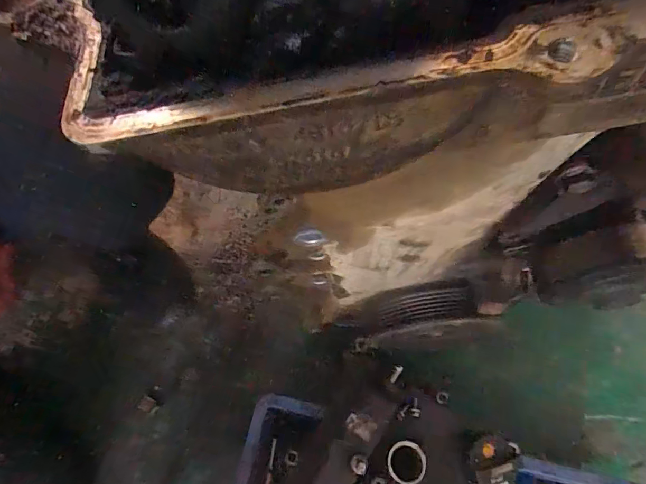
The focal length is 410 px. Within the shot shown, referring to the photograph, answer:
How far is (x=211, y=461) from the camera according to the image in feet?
1.747

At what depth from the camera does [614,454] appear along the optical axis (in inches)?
20.73

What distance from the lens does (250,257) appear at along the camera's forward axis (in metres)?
0.627

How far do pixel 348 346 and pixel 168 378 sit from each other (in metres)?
0.252

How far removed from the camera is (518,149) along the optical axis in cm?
17.8

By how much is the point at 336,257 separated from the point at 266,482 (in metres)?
0.371

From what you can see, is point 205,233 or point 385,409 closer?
point 385,409

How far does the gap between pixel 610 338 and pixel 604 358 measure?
0.032 metres

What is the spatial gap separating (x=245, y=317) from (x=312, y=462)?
0.213m

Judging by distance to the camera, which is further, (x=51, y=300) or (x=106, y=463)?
(x=51, y=300)

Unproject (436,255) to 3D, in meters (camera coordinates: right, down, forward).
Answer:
(0.085, 0.010, 0.303)

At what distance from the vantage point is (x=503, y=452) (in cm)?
52.0

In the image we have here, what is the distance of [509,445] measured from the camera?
0.524 metres

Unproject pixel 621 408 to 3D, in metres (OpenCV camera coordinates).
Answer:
(0.406, 0.226, 0.549)

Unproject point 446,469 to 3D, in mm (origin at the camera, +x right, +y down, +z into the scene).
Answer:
(156, 288, 521)

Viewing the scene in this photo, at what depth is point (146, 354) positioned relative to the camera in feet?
1.923

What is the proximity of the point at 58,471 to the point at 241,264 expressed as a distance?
1.086 ft

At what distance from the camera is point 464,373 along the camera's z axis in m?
0.551

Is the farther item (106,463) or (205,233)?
(205,233)

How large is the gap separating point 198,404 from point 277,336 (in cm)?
13.6

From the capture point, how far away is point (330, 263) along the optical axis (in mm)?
312
